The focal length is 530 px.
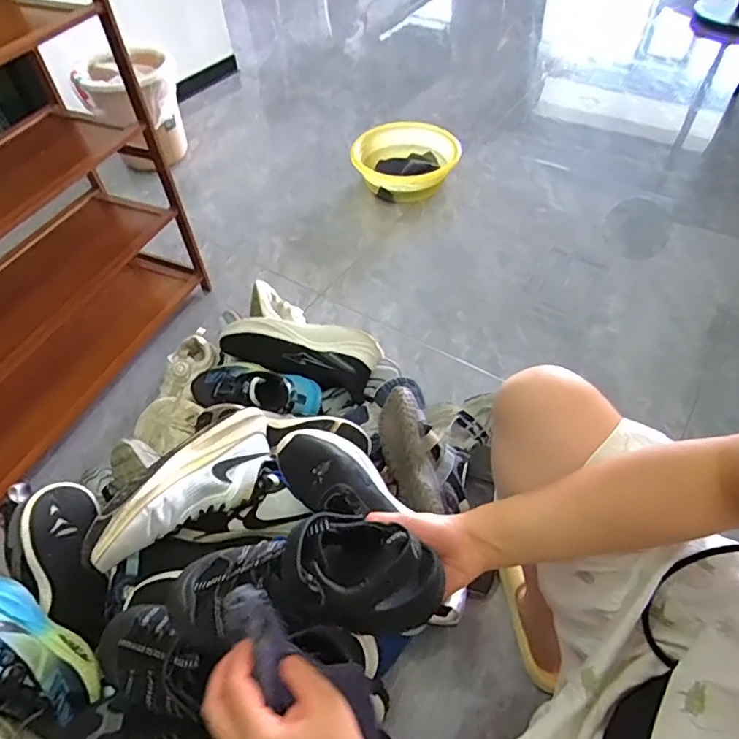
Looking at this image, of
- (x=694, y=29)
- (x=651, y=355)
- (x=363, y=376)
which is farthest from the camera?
(x=694, y=29)

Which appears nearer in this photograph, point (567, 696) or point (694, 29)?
point (567, 696)

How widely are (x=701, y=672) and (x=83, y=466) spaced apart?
0.949 meters

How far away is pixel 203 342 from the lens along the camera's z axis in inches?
40.56

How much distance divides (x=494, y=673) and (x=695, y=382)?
680 mm

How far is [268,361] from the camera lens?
92.1 cm

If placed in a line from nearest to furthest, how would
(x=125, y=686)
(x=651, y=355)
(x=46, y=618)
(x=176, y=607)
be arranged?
(x=176, y=607)
(x=125, y=686)
(x=46, y=618)
(x=651, y=355)

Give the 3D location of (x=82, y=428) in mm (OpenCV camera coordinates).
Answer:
(-552, 113, 1017)

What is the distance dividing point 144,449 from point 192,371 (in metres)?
0.248

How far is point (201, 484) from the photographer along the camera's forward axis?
0.663 metres

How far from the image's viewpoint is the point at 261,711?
34.3 centimetres

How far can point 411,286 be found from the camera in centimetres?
116.5

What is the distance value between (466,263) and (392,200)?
0.310m

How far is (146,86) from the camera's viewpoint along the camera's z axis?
4.439 ft

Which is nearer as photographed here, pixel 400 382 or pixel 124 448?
pixel 124 448

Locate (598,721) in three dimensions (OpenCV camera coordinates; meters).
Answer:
(0.193, 0.296, 0.445)

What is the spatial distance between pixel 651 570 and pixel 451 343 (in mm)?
714

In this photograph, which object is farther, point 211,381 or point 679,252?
point 679,252

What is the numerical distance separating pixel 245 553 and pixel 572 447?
32.4 centimetres

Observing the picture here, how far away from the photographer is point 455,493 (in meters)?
0.773

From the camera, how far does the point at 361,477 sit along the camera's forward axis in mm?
692

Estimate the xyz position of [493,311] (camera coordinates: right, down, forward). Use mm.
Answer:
(273, -128, 1164)

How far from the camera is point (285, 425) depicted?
79.5 cm
